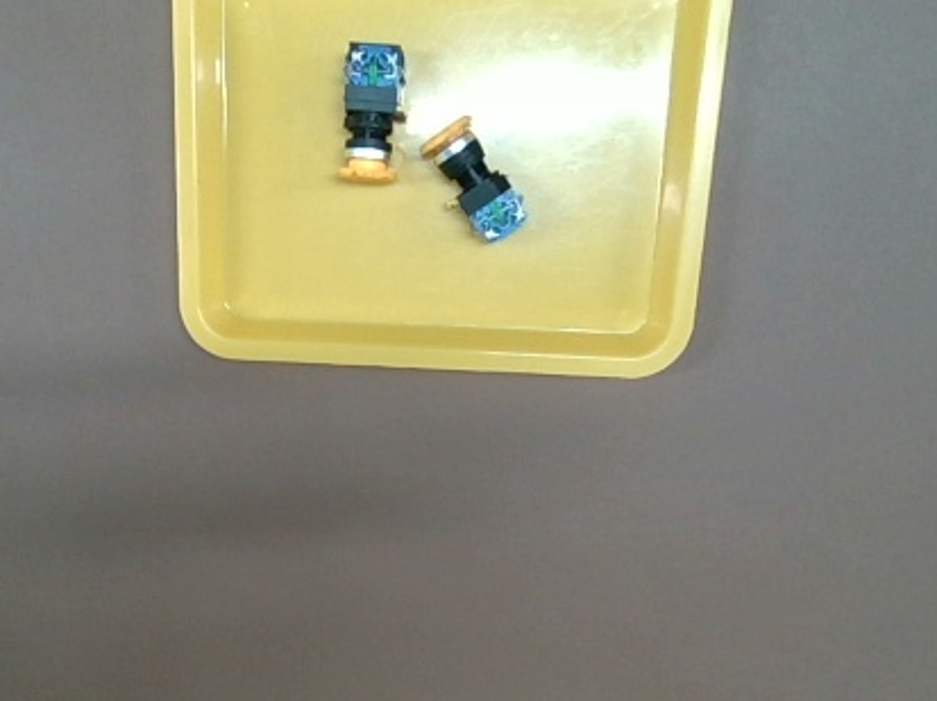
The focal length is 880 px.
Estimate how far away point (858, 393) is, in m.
0.576
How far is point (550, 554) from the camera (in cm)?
62.6
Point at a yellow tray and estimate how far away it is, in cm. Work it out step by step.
Location: (579, 37)
Opposite edges: (178, 150), (711, 150)
Size in pixels = 711 - 178 = 533 px
True size ~ 33.0 cm
Depth = focal length * true size / size in pixels = 880 * 33.0 / 533 = 54.5 cm
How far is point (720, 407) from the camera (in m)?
0.587
